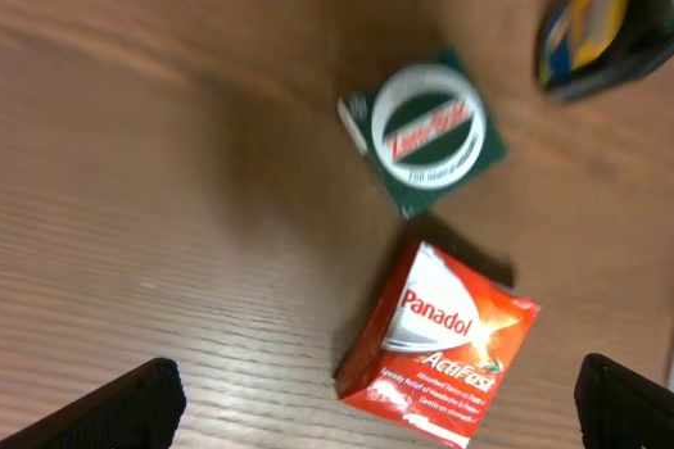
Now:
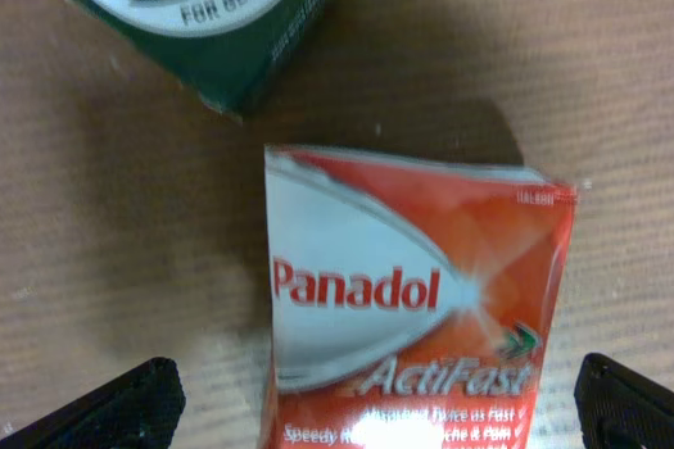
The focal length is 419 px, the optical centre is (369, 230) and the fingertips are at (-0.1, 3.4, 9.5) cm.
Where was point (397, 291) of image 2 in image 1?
[453, 323]
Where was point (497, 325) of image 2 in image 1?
[487, 355]
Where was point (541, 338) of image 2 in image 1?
[503, 368]
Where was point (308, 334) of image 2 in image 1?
[411, 327]
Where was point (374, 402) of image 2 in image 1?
[425, 369]
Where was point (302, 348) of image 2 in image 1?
[406, 332]
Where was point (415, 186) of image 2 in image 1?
[475, 280]
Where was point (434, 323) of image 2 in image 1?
[462, 343]
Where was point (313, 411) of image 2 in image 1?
[398, 363]
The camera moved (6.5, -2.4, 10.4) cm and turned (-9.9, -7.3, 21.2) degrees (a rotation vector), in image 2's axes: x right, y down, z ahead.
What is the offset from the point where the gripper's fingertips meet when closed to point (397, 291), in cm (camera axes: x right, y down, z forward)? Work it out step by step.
Match in image 1: (453, 323)
Lens distortion: small
Without the rotation = (453, 323) rotated by (9.9, 7.3, -21.2) degrees = (523, 206)
Shift in x = 523 - 397 = 126 px
Pixels from centre = 523 - 369 = 154 px
Depth = (focal length × move right - pixels from centre × move ahead) / shift = (419 × 6.5 - 154 × 10.4) / 126 = (2723.5 - 1601.6) / 126 = 1121.9 / 126 = 8.9 cm
Right of the camera = (x - centre x) × depth / focal length = (397 - 369) × 8.9 / 419 = 0.6 cm
Down from the camera = (y - centre y) × depth / focal length = (291 - 230) × 8.9 / 419 = 1.3 cm
Offset = (right, down, depth) - fingertips = (0.6, 1.3, 8.9) - (-0.1, 3.4, 9.5) = (0.7, -2.1, -0.6) cm
Would the fingertips close on that exact spot? no
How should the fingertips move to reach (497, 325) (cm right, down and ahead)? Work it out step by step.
Match in image 1: (487, 355)
Lens distortion: small
Without the rotation = (487, 355) rotated by (9.9, 7.3, -21.2) degrees = (568, 224)
Shift in y = 224 - 325 = -101 px
Pixels from centre = 224 - 230 = -6 px
Depth = (focal length × move down - pixels from centre × move ahead) / shift = (419 × (-2.4) - (-6) × 10.4) / (-101) = (-1005.6 - (-62.4)) / (-101) = -943.2 / (-101) = 9.3 cm
Right of the camera = (x - centre x) × depth / focal length = (497 - 369) × 9.3 / 419 = 2.8 cm
Down from the camera = (y - centre y) × depth / focal length = (325 - 230) × 9.3 / 419 = 2.1 cm
Offset = (right, down, depth) - fingertips = (2.8, 2.1, 9.3) - (-0.1, 3.4, 9.5) = (2.9, -1.3, -0.2) cm
Would the fingertips close on that exact spot? maybe
